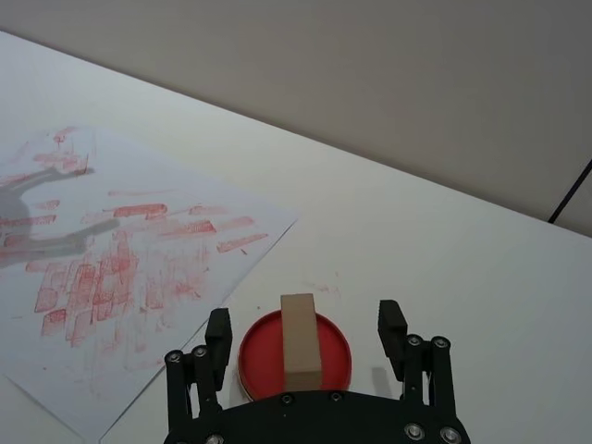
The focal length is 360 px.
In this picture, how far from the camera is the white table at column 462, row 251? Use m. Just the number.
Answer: 0.292
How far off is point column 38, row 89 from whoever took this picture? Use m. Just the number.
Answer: 0.439
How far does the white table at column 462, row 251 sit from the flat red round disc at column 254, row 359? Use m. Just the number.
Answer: 0.191
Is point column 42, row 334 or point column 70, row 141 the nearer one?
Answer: point column 42, row 334
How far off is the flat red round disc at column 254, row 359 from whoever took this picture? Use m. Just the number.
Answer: 0.197
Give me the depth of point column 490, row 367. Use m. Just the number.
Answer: 0.218
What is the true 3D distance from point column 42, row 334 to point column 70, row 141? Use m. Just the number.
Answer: 0.224
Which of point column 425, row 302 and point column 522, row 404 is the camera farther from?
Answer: point column 425, row 302
